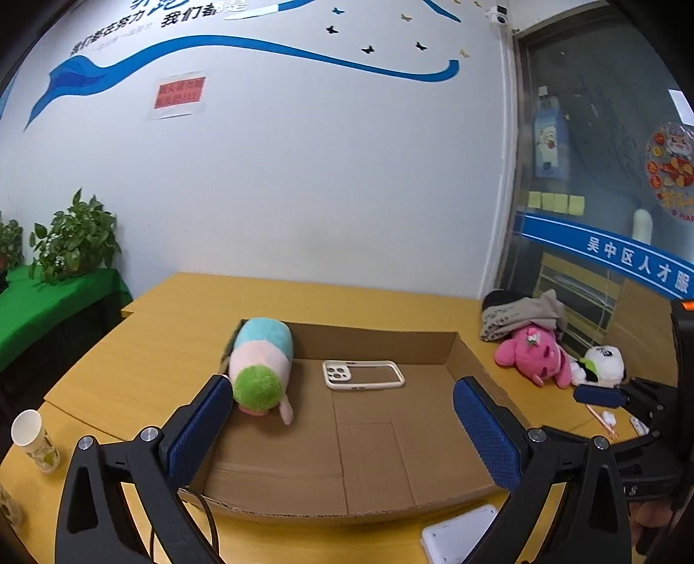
<question>Which object has the greater depth, the pastel plush at (261, 363) or the white phone case at (361, 374)?</question>
<answer>The white phone case</answer>
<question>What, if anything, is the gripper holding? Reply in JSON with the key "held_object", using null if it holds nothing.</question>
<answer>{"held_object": null}</answer>
<question>Estimate how far the pink plush at (535, 353) lies from the white phone case at (361, 374) in the physical scene.</question>
<answer>419 mm</answer>
<question>Tell me how far it is between the shallow cardboard box at (473, 360) and the pastel plush at (261, 363).</question>
<answer>380 mm</answer>
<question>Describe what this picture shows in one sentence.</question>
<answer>A gripper's two jaws with blue pads reach over a shallow cardboard box holding a striped plush toy and a white phone case, on a yellow wooden table in a room with a decorated white wall, green plants and more plush toys.</answer>
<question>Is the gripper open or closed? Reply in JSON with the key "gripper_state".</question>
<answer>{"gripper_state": "open"}</answer>
